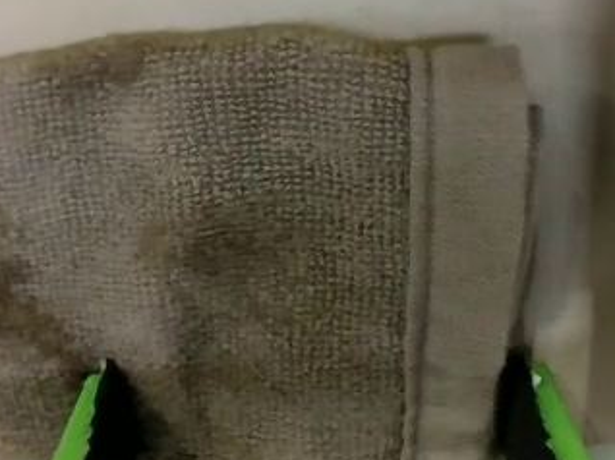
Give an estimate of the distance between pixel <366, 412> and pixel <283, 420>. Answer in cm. Around 1.7 centimetres
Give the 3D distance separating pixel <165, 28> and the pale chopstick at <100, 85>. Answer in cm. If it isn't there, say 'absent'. absent
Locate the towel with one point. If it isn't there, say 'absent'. <196, 279>
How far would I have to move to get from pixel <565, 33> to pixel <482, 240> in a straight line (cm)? Around 4.4 centimetres
